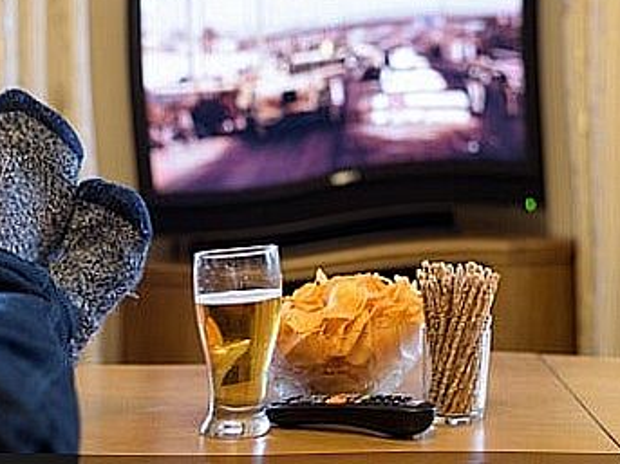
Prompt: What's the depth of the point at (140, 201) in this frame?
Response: about 236.8 centimetres

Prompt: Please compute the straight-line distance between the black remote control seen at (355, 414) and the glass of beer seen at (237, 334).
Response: about 12.8 centimetres

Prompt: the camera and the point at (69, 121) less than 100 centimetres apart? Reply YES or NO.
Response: NO

